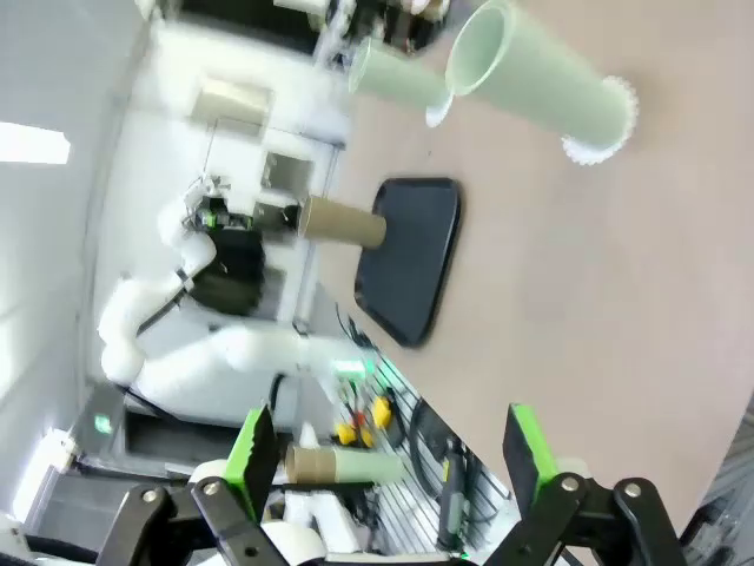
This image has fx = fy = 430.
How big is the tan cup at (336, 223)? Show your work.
True span: about 17.0 cm
Opposite edges: (300, 214), (384, 235)
Span in the image = sqrt((384 - 300)^2 + (235 - 214)^2) = 87 px
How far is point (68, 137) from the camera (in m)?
2.50
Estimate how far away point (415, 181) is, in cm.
70.5
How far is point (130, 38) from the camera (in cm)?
295.6
